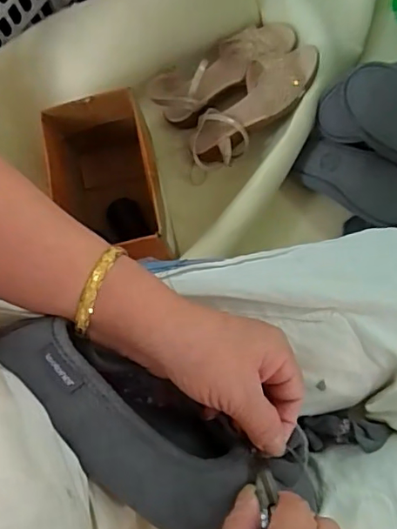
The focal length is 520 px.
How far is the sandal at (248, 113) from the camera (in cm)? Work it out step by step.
Edges: (196, 164), (314, 46)
Physical span ~ 26.3 cm
Apparent span = sqrt((314 - 196)**2 + (164 - 46)**2) = 167 px
Depth = focal length * physical span / apparent span = 520 * 26.3 / 167 = 81.9 cm
